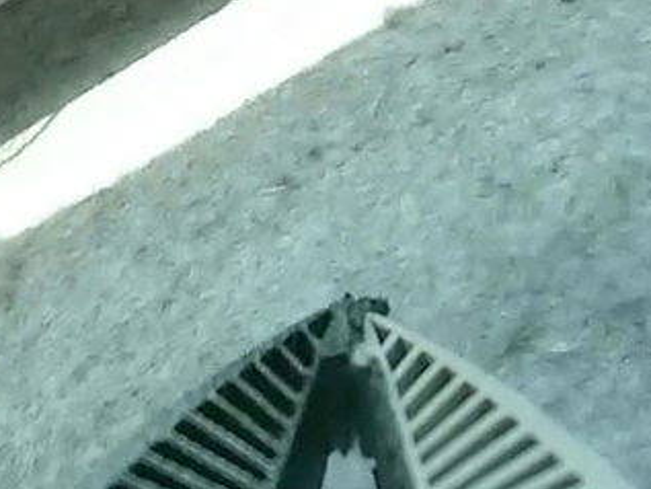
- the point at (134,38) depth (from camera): 40.6 centimeters.
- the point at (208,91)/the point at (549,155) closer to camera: The point at (549,155).
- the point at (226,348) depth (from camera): 28.7 centimeters.
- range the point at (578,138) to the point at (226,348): 12.5 centimeters.
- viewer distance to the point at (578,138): 27.6 centimeters.
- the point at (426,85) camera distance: 31.7 centimeters.
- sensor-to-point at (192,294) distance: 30.6 centimeters.
